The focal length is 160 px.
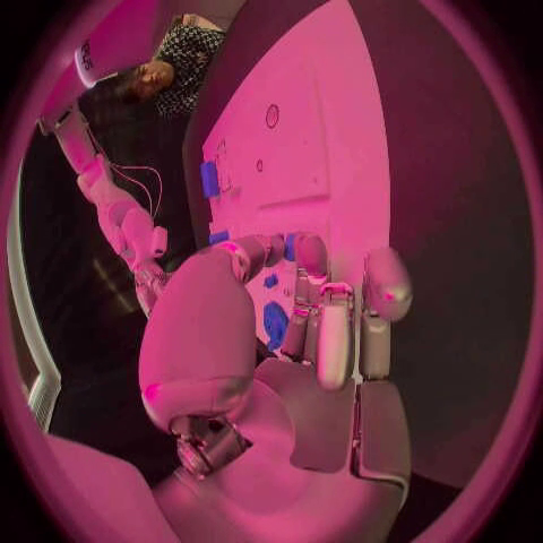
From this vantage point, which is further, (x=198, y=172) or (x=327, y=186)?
(x=198, y=172)

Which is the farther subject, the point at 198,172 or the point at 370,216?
the point at 198,172

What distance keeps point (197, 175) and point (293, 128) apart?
0.430 metres

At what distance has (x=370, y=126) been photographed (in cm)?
8.2

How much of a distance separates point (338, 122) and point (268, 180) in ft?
0.312

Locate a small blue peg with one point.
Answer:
(291, 243)

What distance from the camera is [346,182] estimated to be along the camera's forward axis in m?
0.111

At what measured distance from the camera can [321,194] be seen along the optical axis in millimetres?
125

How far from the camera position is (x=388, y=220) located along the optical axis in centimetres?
9.4

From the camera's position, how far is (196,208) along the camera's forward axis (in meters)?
0.521

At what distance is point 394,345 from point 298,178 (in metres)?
0.157

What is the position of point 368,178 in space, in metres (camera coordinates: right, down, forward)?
(0.073, -0.058, 0.097)

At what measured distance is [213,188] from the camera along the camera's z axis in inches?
11.30

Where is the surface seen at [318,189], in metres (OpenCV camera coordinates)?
(0.040, -0.059, 0.126)

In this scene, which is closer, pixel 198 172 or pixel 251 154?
pixel 251 154

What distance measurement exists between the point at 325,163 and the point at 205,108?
39.7cm

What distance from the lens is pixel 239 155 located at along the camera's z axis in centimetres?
20.9

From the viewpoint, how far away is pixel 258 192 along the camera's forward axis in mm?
191
